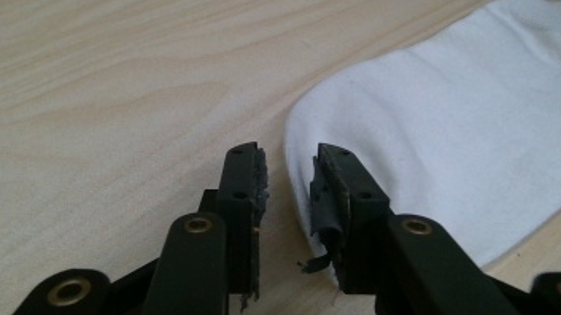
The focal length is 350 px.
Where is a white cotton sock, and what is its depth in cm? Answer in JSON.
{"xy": [461, 113], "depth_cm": 13.9}
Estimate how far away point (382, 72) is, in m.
0.142
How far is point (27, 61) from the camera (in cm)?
12.7
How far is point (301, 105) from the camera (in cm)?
12.4
